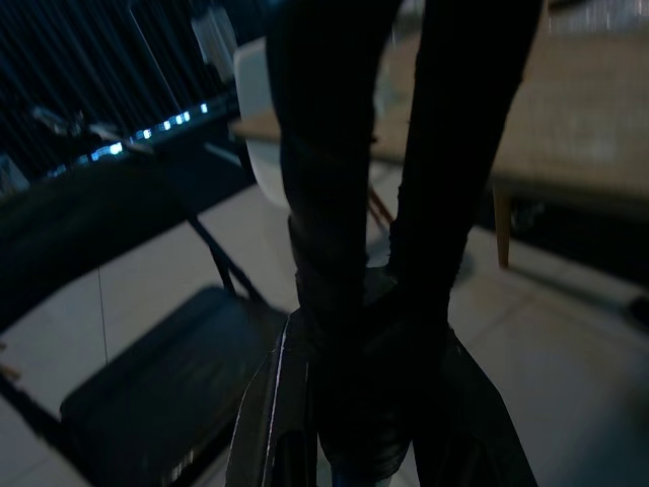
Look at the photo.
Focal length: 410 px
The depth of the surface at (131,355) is 31.4 inches.
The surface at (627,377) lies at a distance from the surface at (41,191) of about 45.9 inches.
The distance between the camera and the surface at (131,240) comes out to 30.3 inches.
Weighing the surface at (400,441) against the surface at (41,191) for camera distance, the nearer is the surface at (400,441).
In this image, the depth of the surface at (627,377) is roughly 32.8 inches.
